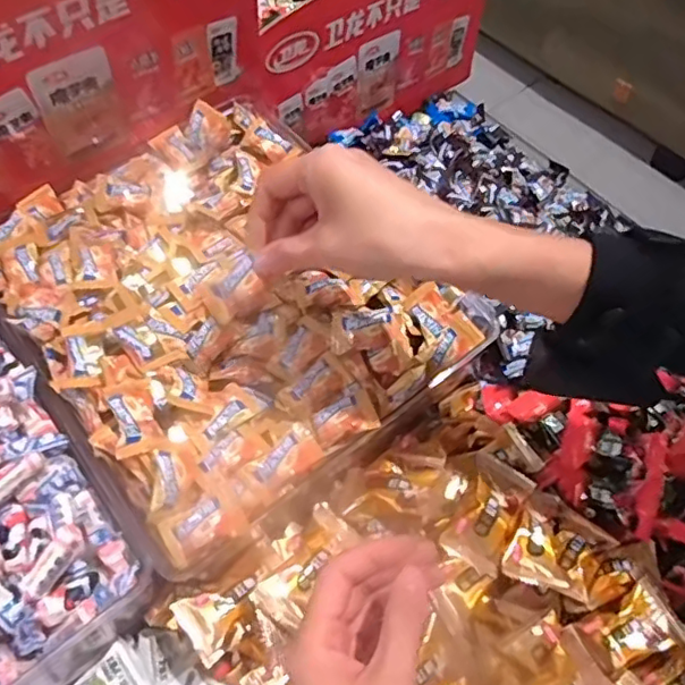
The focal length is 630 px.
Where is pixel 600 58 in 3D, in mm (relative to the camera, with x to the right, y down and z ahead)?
(845, -931, 1987)

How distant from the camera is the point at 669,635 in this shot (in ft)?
1.22

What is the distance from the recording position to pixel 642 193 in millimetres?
2093

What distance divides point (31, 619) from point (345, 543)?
0.547ft

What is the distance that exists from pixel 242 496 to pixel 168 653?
11.9 cm

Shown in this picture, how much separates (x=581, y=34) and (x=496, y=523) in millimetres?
2082

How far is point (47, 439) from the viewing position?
377 mm

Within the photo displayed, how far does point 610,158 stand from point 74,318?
7.005 ft

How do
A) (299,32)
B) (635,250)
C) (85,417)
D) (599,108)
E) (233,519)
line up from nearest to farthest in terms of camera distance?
(635,250) → (233,519) → (85,417) → (299,32) → (599,108)

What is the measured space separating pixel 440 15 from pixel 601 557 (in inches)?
20.57

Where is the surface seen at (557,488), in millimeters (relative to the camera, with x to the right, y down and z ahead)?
(146, 99, 428)

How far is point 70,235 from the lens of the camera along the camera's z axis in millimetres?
438

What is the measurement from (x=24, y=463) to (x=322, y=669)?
0.681 ft

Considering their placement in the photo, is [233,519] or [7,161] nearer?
[233,519]

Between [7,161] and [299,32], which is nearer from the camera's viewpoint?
[7,161]

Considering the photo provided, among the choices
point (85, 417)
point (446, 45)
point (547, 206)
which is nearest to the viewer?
point (85, 417)

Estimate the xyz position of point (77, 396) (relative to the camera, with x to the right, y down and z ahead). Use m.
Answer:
(-0.161, 0.032, 0.396)

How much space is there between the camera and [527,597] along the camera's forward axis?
0.39 metres

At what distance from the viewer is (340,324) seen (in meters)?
0.40

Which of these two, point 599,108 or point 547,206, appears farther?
point 599,108

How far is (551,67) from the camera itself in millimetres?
2141

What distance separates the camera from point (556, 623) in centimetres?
37.4

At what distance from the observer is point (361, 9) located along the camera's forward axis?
21.66 inches
